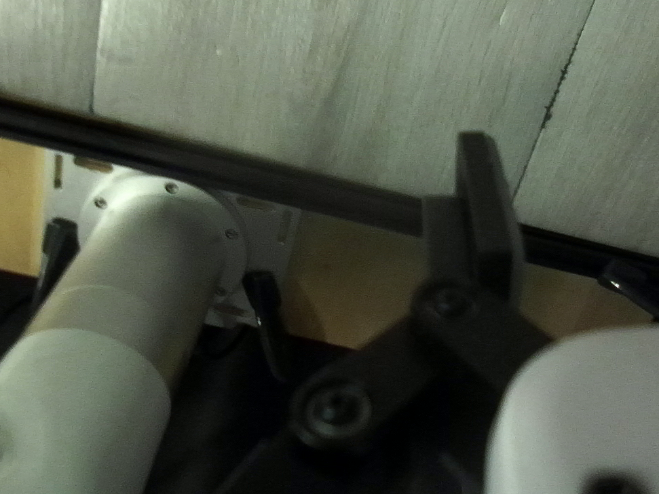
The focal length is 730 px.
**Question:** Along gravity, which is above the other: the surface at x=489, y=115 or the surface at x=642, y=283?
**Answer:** Of the surface at x=489, y=115 and the surface at x=642, y=283, the surface at x=642, y=283 is higher.

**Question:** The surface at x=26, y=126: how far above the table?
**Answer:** The surface at x=26, y=126 is 1.7 centimetres above the table.

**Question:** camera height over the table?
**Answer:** The lens's height over the table is 45.8 centimetres.

